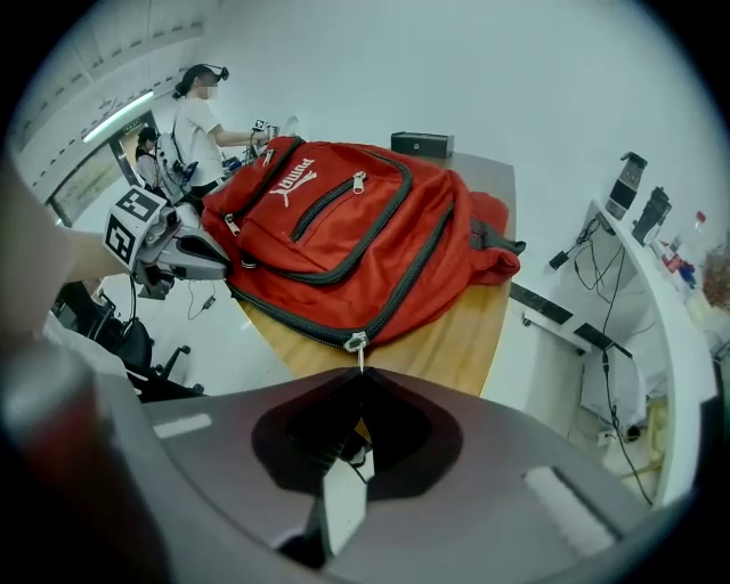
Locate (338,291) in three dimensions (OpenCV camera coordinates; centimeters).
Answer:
(-2.9, 0.4, 17.8)

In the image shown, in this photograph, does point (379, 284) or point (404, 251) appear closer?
point (379, 284)

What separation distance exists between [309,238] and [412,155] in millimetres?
681

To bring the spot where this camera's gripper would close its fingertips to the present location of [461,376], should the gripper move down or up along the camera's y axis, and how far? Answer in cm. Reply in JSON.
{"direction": "down", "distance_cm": 2.2}

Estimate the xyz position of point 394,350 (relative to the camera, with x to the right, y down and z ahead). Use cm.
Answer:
(2.5, 5.6, 14.8)

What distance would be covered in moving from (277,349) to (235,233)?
0.619 ft

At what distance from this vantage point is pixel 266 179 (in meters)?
0.220

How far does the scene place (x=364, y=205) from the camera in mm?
189

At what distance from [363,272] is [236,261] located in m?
0.200

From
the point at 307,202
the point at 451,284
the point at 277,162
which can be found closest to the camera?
the point at 451,284

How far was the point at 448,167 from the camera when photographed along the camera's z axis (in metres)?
0.461

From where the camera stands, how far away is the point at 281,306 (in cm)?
17.9

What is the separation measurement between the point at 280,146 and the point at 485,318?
402 millimetres

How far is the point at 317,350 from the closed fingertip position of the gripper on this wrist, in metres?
0.067

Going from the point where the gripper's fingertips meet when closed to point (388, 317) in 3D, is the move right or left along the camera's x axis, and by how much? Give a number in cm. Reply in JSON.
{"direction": "right", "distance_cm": 2.6}

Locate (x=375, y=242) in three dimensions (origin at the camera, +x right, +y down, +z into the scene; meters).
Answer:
(0.010, -0.049, 0.183)

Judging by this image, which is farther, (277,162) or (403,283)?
(277,162)

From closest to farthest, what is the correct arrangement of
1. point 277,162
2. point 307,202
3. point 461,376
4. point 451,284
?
point 461,376 → point 451,284 → point 307,202 → point 277,162

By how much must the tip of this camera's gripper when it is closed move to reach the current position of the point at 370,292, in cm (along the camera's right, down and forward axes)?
(1.1, -4.9, 5.8)

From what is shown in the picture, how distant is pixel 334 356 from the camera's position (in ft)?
0.502

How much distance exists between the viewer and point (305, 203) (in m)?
0.183

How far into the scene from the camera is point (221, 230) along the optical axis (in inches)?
8.66

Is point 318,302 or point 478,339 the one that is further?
point 318,302

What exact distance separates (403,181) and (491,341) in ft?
0.678

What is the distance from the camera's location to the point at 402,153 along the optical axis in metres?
0.605

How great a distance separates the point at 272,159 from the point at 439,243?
0.302m

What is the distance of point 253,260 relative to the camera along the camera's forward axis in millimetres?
219
